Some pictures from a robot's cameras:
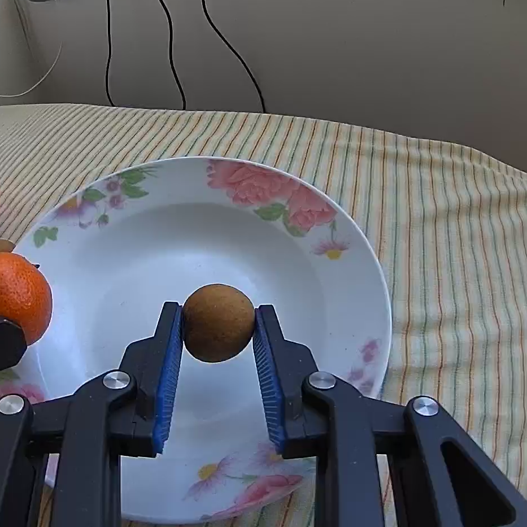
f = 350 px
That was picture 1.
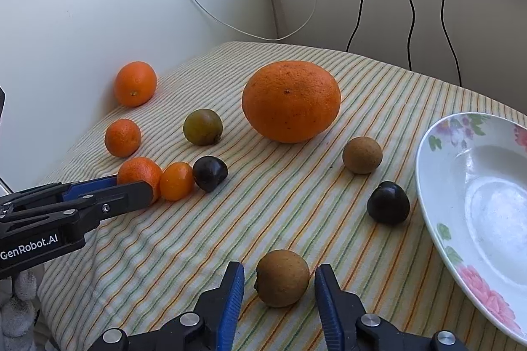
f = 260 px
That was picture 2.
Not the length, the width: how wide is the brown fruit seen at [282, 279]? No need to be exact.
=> Approximately 1 inch.
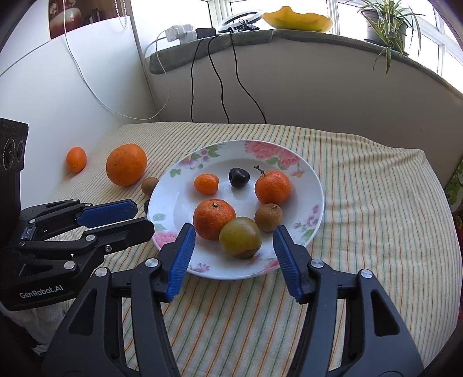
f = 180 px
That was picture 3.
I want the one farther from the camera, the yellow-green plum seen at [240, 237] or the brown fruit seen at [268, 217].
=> The brown fruit.
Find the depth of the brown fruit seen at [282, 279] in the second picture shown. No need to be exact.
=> Approximately 4 inches.
